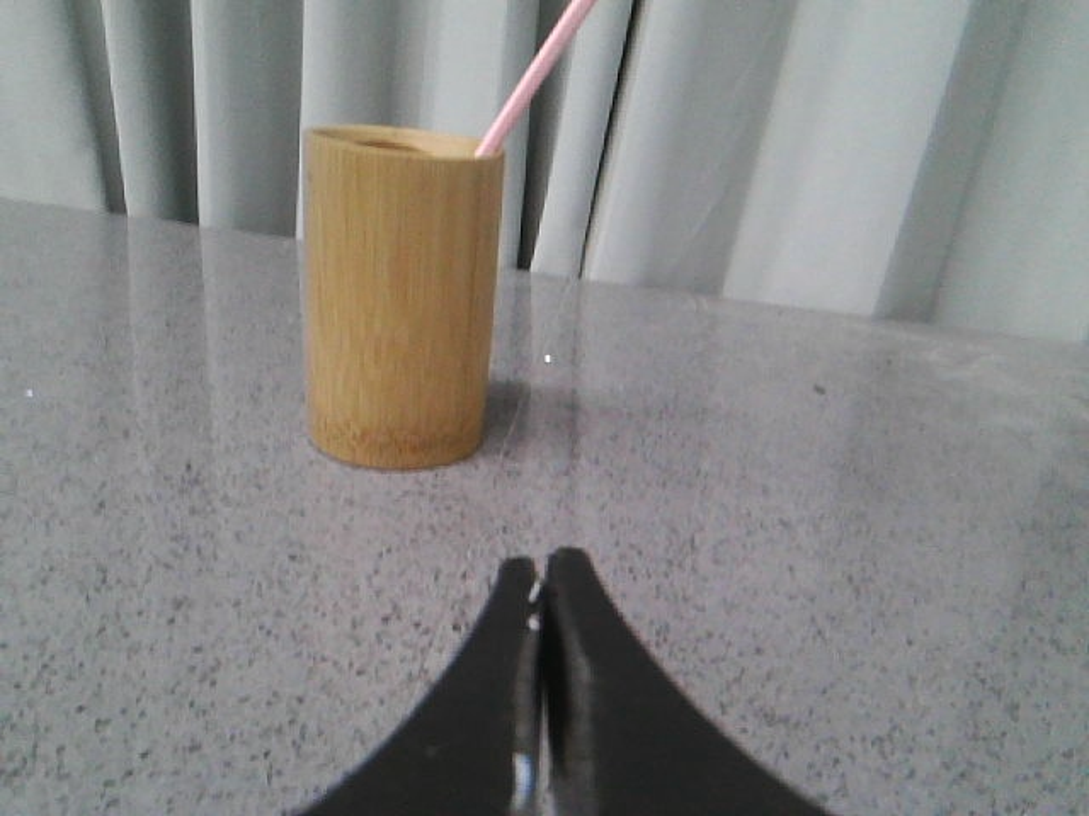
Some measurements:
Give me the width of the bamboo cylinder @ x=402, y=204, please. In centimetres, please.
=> Approximately 7.5 cm.
